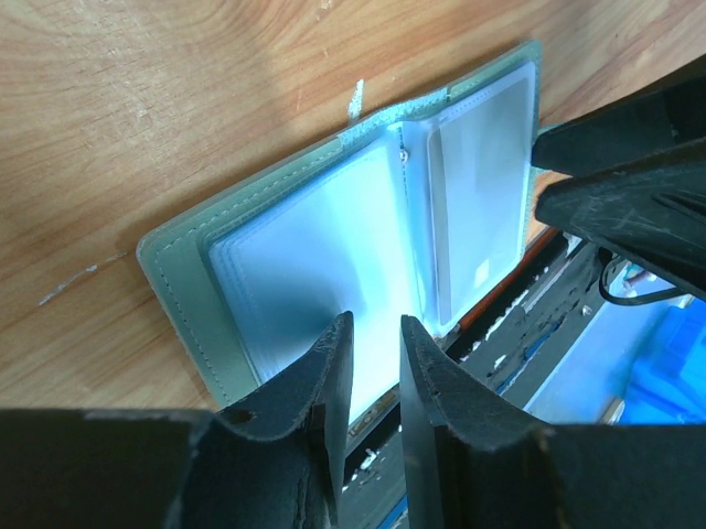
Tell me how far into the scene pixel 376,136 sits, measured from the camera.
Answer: 0.140 m
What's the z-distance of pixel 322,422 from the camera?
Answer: 0.074 m
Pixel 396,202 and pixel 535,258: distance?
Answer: 0.160 m
